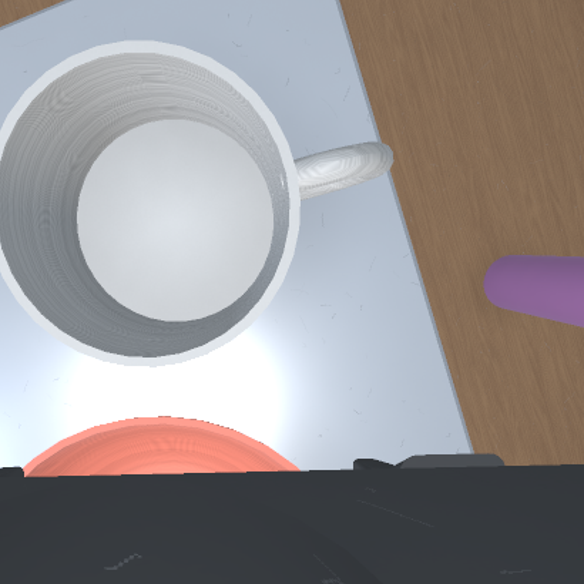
To line the gripper up with the mug, it needs to move 2.2 centimeters to the left.
Viewed through the wrist-mounted camera, the surface at 308,110 is displaced vertically from the gripper's boresight by 11.5 centimeters up.
Laterally, the surface at 308,110 lies away from the gripper tips by 4.5 centimeters to the right.
